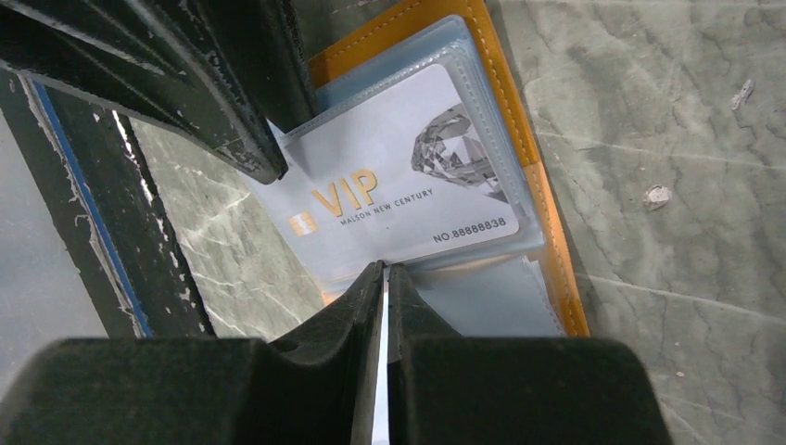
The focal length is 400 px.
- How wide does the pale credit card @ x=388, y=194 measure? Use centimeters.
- 5.3 centimeters
